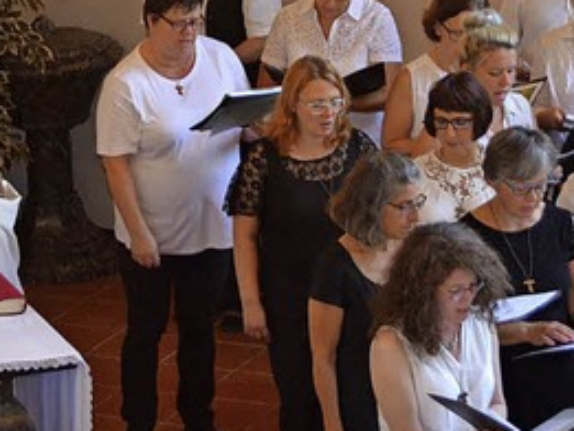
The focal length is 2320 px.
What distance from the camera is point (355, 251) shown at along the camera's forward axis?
6395 mm

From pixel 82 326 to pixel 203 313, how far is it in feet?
5.54

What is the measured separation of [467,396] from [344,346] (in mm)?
598

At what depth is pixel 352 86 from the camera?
899 cm

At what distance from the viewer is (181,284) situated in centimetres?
821

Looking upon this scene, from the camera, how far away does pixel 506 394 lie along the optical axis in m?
6.67

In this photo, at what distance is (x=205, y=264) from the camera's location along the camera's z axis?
26.8 feet

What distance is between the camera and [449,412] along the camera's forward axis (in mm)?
5774

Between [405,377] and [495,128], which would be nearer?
[405,377]

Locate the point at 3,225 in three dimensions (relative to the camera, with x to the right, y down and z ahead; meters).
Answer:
(-0.89, 0.03, 7.28)

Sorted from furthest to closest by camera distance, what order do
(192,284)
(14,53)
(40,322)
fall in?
(14,53) > (192,284) > (40,322)

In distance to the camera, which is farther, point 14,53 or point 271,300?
point 14,53

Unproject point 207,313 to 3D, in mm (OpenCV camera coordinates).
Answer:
(-282, 348, 8248)

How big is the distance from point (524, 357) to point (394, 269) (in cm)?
96

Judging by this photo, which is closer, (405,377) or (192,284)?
(405,377)

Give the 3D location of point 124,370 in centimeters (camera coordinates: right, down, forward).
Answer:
(-58, 55, 828)

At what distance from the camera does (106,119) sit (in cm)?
794

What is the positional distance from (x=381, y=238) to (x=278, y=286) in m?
1.14

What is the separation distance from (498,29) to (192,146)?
1173 mm

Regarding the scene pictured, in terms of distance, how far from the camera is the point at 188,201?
8.03 meters

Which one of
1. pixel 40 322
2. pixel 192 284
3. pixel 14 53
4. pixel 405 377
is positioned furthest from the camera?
pixel 14 53

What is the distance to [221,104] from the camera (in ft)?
25.0

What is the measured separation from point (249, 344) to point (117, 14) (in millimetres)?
1997
